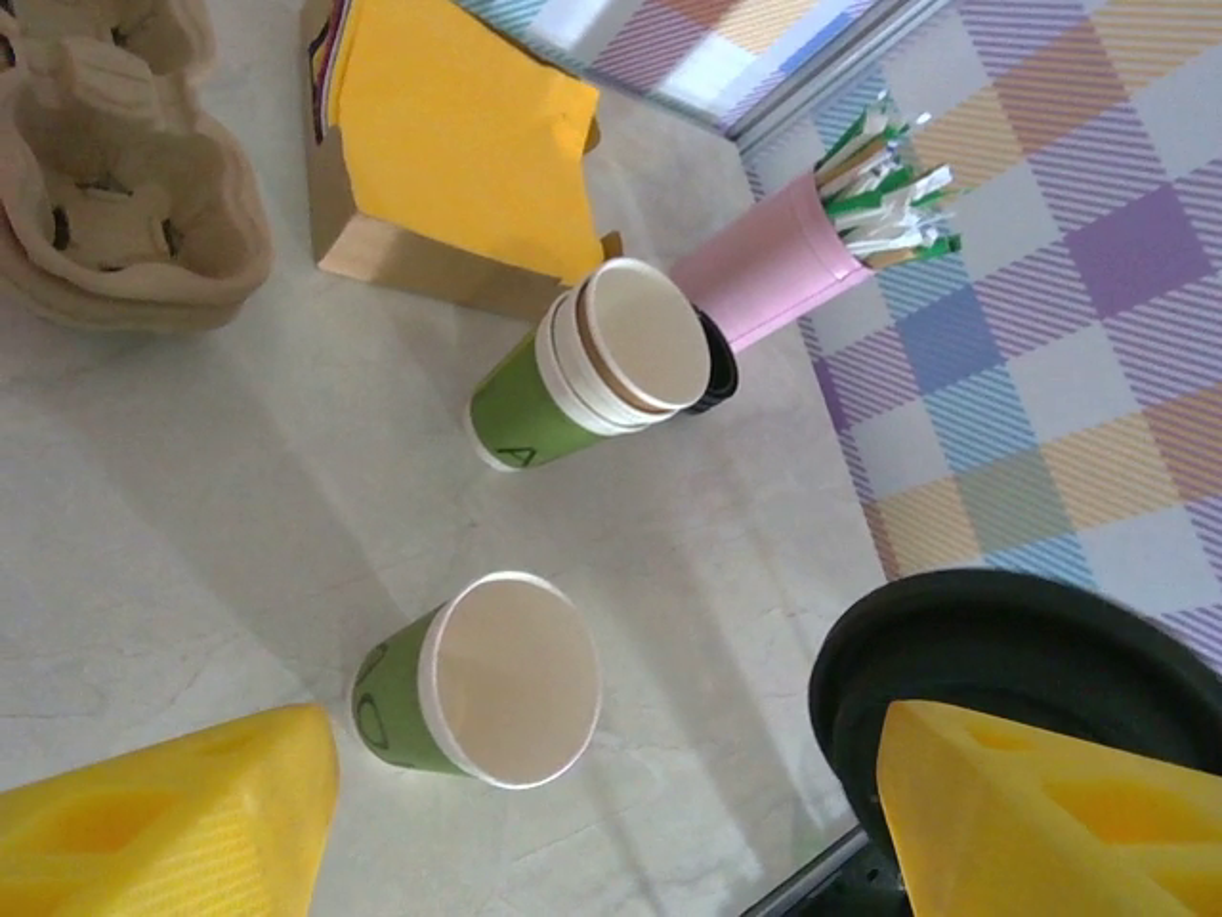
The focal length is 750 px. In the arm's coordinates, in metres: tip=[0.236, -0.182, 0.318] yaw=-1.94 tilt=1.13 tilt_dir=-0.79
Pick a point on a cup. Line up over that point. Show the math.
Cup: at (485, 688)
Where the gripper would land: (95, 840)
Offset right in the picture ≈ 0.123 m
Offset up in the picture ≈ 0.062 m
Picture right, in the arm's axes = (cos(yaw), sin(yaw)) = (cos(-1.94), sin(-1.94)) = (-0.361, -0.933)
Picture up, in the arm's axes = (-sin(yaw), cos(yaw)) = (0.933, -0.361)
Move = offset right × picture right + offset up × picture up = 0.123 × (-0.361, -0.933) + 0.062 × (0.933, -0.361) = (0.013, -0.137) m
Target = tip + move = (0.236, -0.182) + (0.013, -0.137) = (0.249, -0.319) m
Distance to move = √(0.013² + (-0.137)²) = 0.138 m
Already lined up (within 0.02 m)? 0.138 ≥ 0.02, so no
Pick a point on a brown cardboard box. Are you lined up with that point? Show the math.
Brown cardboard box: at (358, 247)
Where the gripper would land: (95, 840)
Offset right in the picture ≈ 0.037 m
Offset up in the picture ≈ 0.307 m
Picture right, in the arm's axes = (cos(yaw), sin(yaw)) = (cos(-1.94), sin(-1.94)) = (-0.361, -0.933)
Picture up, in the arm's axes = (-sin(yaw), cos(yaw)) = (0.933, -0.361)
Move = offset right × picture right + offset up × picture up = 0.037 × (-0.361, -0.933) + 0.307 × (0.933, -0.361) = (0.273, -0.145) m
Target = tip + move = (0.236, -0.182) + (0.273, -0.145) = (0.509, -0.327) m
Distance to move = √(0.273² + (-0.145)²) = 0.309 m
Lined up (within 0.02 m)? 0.309 ≥ 0.02, so no
